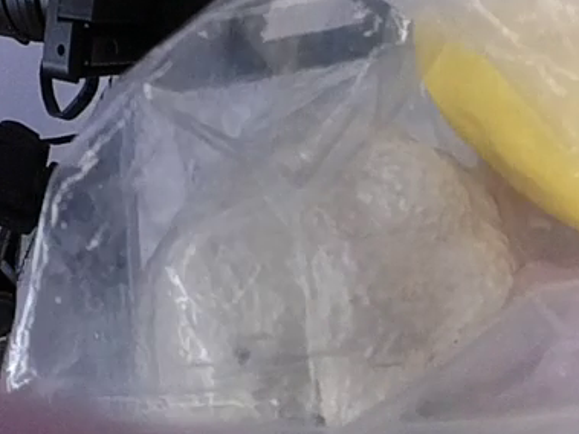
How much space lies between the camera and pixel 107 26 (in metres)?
0.147

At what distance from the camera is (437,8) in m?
0.134

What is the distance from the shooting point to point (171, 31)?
15.7cm

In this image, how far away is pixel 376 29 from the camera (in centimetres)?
14.1

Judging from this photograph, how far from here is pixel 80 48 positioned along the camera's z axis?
0.468 feet

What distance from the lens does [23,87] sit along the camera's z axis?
0.635m

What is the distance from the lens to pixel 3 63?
0.596 m
